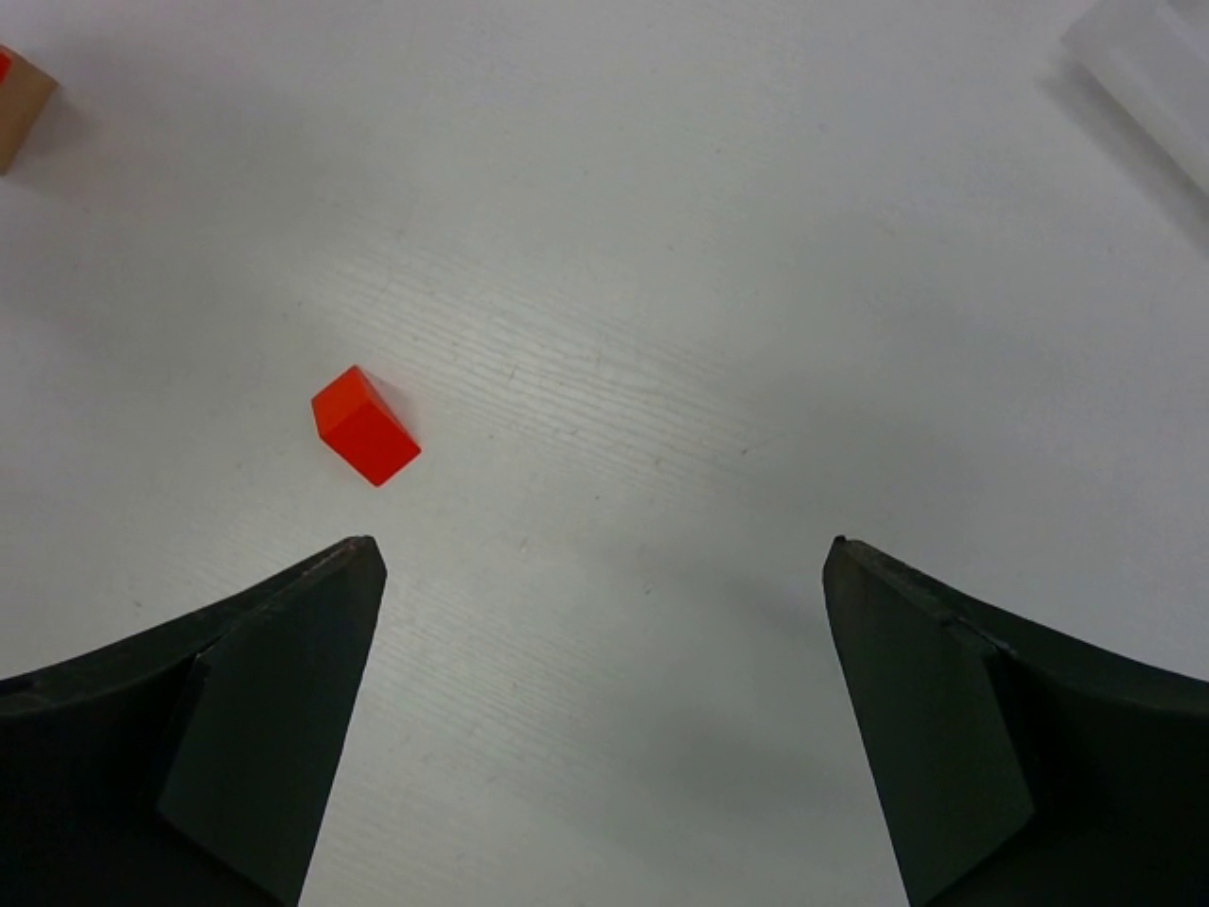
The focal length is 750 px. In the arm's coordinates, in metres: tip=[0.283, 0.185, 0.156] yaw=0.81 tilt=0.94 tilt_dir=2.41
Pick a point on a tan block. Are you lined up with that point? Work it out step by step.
Tan block: pixel (31, 93)
Spot straight below the gripper: (623, 533)
Offset right in the image ≈ -0.260 m
Offset up in the image ≈ 0.196 m
Image right, in the arm's axes = (cos(yaw), sin(yaw)) = (cos(0.81), sin(0.81)) = (0.689, 0.724)
Image up, in the arm's axes = (-sin(yaw), cos(yaw)) = (-0.724, 0.689)
Move = offset right × image right + offset up × image up = -0.260 × (0.689, 0.724) + 0.196 × (-0.724, 0.689) = (-0.321, -0.053) m
Goal = tip + move = (0.283, 0.185) + (-0.321, -0.053) = (-0.038, 0.132) m
Distance to move = √((-0.321)² + (-0.053)²) = 0.325 m
Lined up (within 0.02 m)? 0.325 ≥ 0.02, so no
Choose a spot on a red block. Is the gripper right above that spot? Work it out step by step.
Red block: pixel (359, 426)
Spot straight below the gripper: (623, 533)
Offset right in the image ≈ -0.104 m
Offset up in the image ≈ 0.044 m
Image right, in the arm's axes = (cos(yaw), sin(yaw)) = (cos(0.81), sin(0.81)) = (0.689, 0.724)
Image up, in the arm's axes = (-sin(yaw), cos(yaw)) = (-0.724, 0.689)
Move = offset right × image right + offset up × image up = -0.104 × (0.689, 0.724) + 0.044 × (-0.724, 0.689) = (-0.104, -0.045) m
Goal = tip + move = (0.283, 0.185) + (-0.104, -0.045) = (0.179, 0.140) m
Distance to move = √((-0.104)² + (-0.045)²) = 0.113 m
Lined up (within 0.02 m)? 0.113 ≥ 0.02, so no
